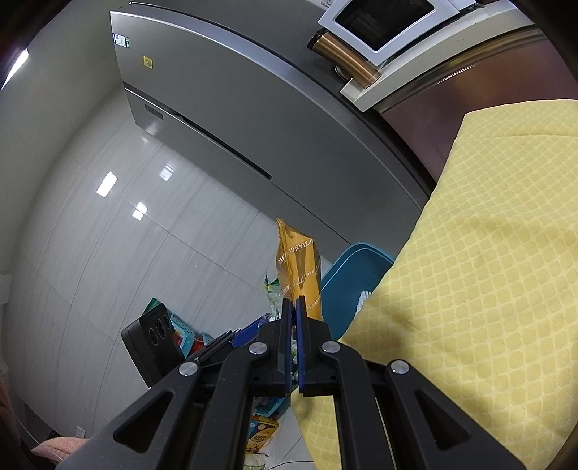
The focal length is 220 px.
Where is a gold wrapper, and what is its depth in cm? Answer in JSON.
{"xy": [298, 256], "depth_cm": 13.6}
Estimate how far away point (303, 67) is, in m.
0.44
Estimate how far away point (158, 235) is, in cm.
113.1
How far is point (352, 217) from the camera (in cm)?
85.9
